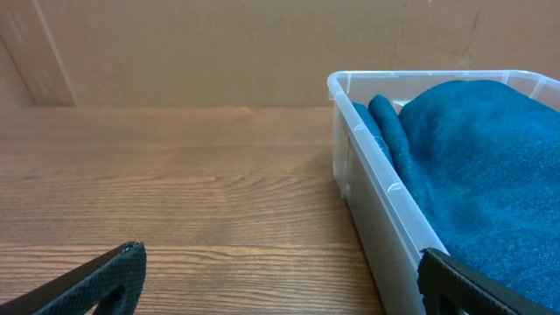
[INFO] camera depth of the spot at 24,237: 30.8 cm
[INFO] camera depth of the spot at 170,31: 52.9 cm
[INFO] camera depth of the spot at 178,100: 60.3 cm
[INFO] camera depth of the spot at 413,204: 17.1 cm
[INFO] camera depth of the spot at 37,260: 28.4 cm
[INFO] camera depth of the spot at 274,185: 38.6 cm
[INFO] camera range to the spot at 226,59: 55.9 cm
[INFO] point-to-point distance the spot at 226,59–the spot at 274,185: 30.7 cm
